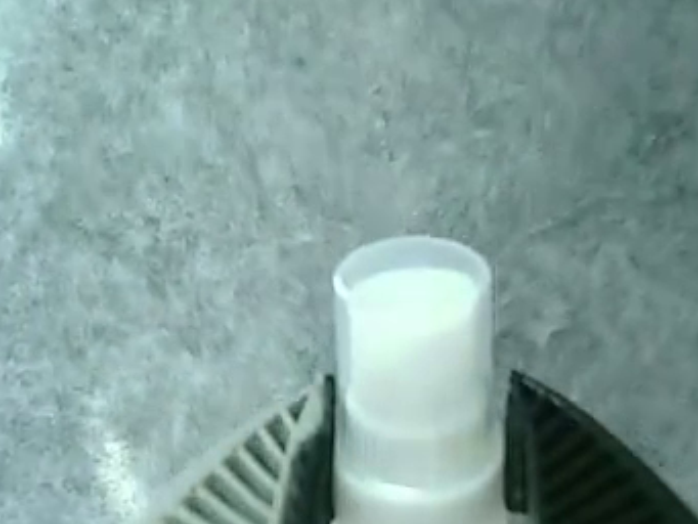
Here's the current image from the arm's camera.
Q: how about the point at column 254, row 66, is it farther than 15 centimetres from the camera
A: Yes
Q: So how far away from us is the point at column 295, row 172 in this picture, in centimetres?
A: 24.5 centimetres.
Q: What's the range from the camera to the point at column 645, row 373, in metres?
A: Close to 0.248 metres.
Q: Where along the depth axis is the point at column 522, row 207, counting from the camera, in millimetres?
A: Roughly 245 millimetres.
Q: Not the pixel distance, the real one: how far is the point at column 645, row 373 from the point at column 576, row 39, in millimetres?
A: approx 92 millimetres
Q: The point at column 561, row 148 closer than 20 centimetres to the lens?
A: No
